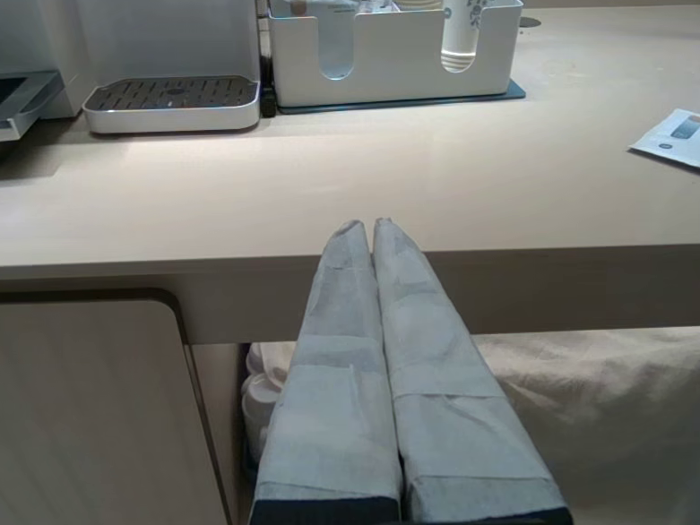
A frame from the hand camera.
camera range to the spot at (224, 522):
70.2 centimetres
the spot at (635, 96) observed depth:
72.0 centimetres
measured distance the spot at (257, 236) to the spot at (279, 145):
16.7 centimetres
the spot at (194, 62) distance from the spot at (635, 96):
52.5 centimetres
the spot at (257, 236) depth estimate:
48.0 centimetres
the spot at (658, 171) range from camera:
57.5 centimetres
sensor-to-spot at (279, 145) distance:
61.3 centimetres
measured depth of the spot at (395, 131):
64.1 centimetres
